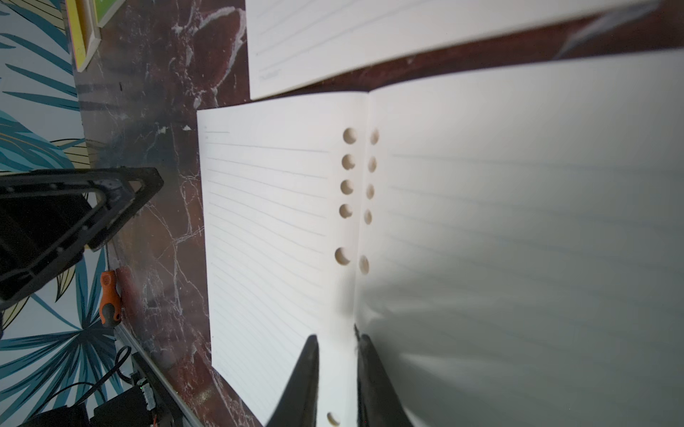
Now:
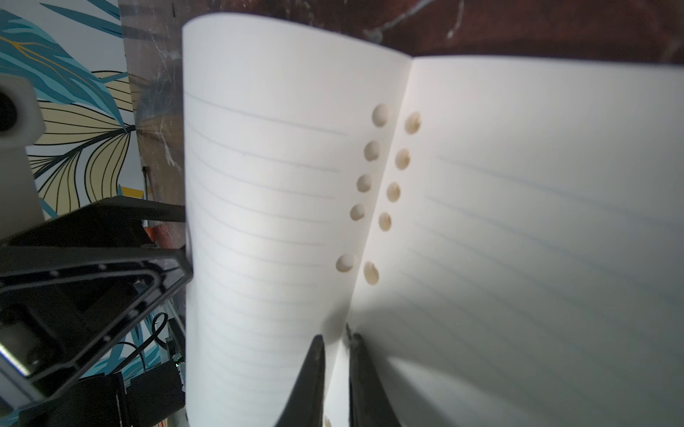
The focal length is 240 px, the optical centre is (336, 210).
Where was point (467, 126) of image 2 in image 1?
[246, 123]
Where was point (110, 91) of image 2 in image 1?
[68, 156]
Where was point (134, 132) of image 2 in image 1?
hidden
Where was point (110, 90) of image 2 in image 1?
[68, 155]
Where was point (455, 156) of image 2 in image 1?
[245, 137]
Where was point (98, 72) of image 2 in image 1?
[57, 141]
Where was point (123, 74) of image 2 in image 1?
[80, 141]
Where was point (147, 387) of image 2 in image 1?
[112, 413]
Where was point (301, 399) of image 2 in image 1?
on the gripper
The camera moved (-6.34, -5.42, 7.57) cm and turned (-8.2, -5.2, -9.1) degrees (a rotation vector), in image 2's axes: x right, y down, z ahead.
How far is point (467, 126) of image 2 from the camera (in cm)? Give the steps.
Same point in image 1: (246, 123)
Lens distortion: small
With the camera's turn undone = (246, 123) rotated by (8.2, 5.2, 9.1) degrees = (283, 73)
Shift in x = 283 - 467 = -184 px
Pixels from centre = 283 - 336 = -53 px
Depth = (focal length · move right - pixels from centre · move ahead) / shift = (240 · (-6.34) - (-53) · 7.57) / (-184) = (-1521.6 - (-401.21)) / (-184) = -1120.39 / (-184) = 6.1 cm
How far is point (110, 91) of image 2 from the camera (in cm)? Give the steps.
Same point in image 1: (68, 156)
Lens distortion: small, but non-square pixels can throw off triangulation
Depth by eye ≈ 44.5 cm
